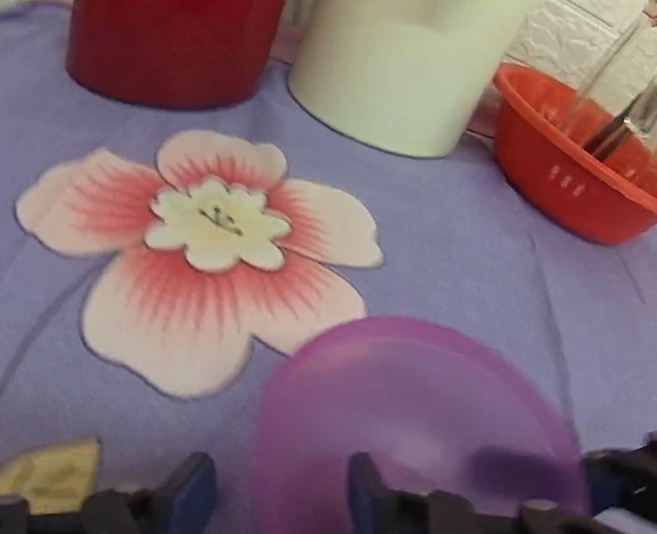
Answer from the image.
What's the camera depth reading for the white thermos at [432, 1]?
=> 28.0 centimetres
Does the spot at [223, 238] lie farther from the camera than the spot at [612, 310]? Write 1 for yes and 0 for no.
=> 0
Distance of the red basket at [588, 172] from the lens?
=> 32.6 centimetres
